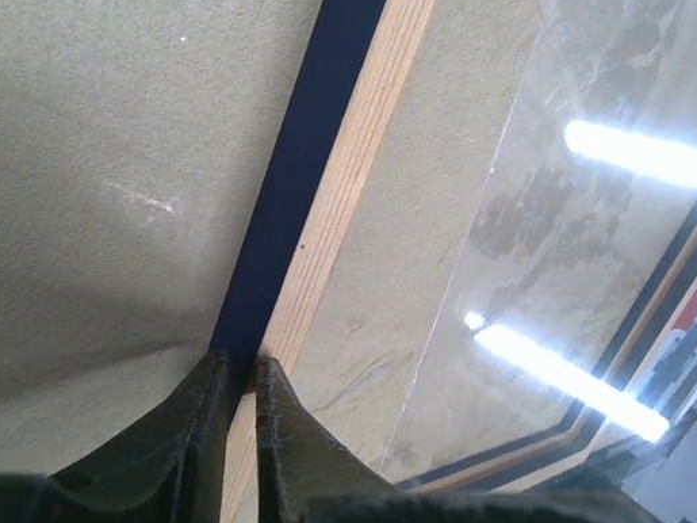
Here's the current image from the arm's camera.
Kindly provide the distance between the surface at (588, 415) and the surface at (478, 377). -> about 20.6 centimeters
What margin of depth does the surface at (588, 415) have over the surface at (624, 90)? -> about 20.6 centimeters
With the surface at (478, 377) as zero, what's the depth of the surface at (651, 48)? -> about -4.5 centimeters
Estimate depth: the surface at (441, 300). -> about 22.9 centimeters
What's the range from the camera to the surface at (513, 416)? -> about 34.8 centimeters
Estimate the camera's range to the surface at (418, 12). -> about 12.6 centimeters
